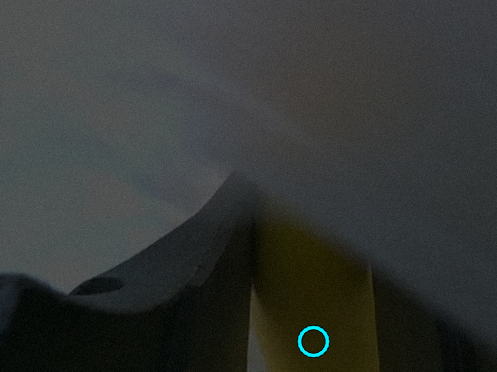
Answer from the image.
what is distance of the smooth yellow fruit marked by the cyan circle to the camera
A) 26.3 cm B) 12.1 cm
B)
